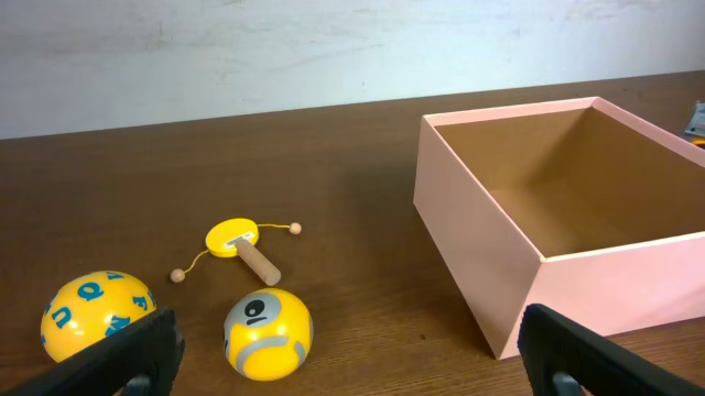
Please tell me the depth of the yellow ball at (104, 300) as seen from the camera.
A. 22.3 cm
B. 49.0 cm
-> A
For the yellow ball at (104, 300), what's the left/right correction for the gripper?
A. right by 15.7 cm
B. left by 15.7 cm
-> B
